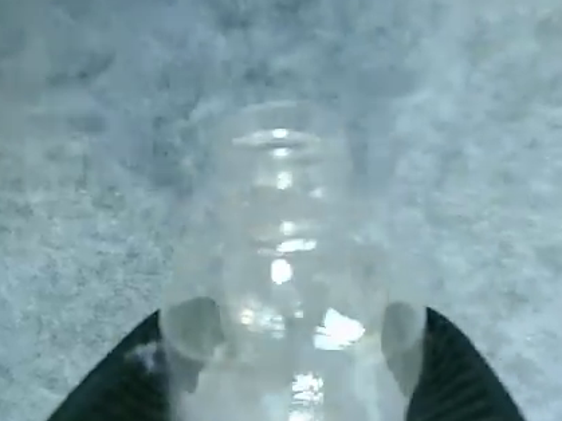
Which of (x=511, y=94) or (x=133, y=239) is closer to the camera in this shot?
(x=511, y=94)

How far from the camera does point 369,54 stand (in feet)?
0.406

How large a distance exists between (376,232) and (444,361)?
40 millimetres

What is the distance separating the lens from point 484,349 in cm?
15.8

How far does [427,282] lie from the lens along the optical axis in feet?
0.492

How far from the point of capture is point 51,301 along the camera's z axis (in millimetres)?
168

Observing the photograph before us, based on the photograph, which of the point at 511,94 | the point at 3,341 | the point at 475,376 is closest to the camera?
the point at 475,376

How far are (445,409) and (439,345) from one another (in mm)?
17

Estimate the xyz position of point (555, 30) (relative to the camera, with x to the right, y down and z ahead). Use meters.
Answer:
(0.054, -0.036, 0.116)

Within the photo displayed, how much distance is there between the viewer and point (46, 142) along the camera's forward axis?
144 mm

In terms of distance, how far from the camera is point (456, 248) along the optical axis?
144 millimetres

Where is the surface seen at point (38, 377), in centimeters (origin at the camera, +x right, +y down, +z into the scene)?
(-7.0, 4.8, 18.2)

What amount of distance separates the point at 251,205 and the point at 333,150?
0.071ft

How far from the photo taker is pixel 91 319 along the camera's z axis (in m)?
0.169

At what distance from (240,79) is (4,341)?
0.105 meters

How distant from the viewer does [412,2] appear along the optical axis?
117mm

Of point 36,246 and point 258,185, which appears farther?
point 36,246

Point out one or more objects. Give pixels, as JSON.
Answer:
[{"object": "clear bottle", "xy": [283, 240]}]
